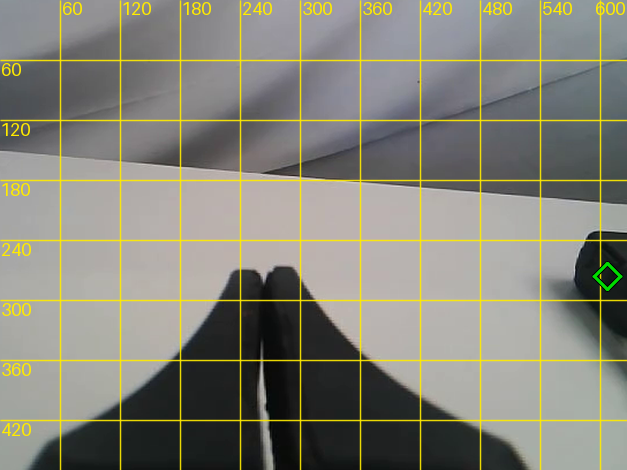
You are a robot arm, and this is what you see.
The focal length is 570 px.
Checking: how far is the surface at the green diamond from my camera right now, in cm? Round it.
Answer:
Looks like 47 cm.
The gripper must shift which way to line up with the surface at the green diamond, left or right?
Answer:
The answer is right.
